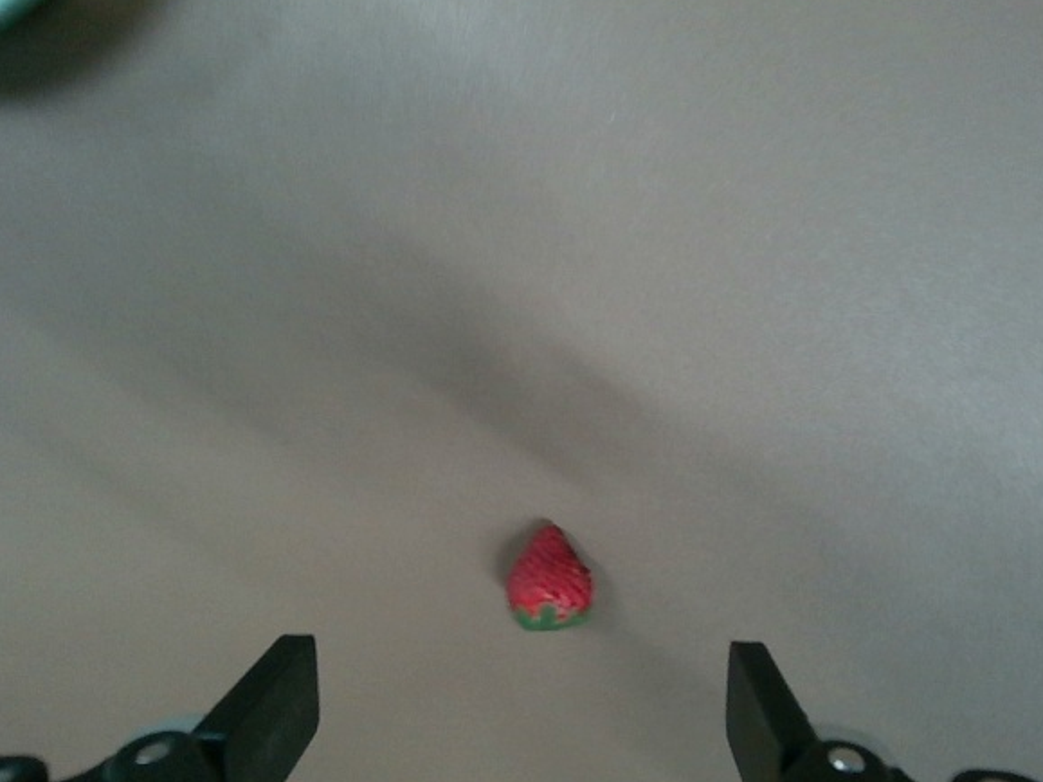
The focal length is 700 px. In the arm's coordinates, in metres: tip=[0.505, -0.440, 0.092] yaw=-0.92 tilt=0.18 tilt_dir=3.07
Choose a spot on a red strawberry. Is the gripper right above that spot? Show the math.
Red strawberry: pixel (548, 584)
Spot straight below the gripper: (570, 527)
Error right in the picture ≈ -0.006 m
Error up in the picture ≈ -0.013 m
Picture right, in the arm's axes = (cos(yaw), sin(yaw)) = (cos(-0.92), sin(-0.92)) = (0.606, -0.796)
Picture up, in the arm's axes = (-sin(yaw), cos(yaw)) = (0.796, 0.606)
Move = error right · picture right + error up · picture up = -0.006 · (0.606, -0.796) + (-0.013) · (0.796, 0.606) = (-0.014, -0.003) m
Goal = tip + move = (0.505, -0.440) + (-0.014, -0.003) = (0.491, -0.443) m
Length of the move = √((-0.014)² + (-0.003)²) = 0.014 m
Lined up (within 0.02 m)? 0.014 < 0.02, so yes
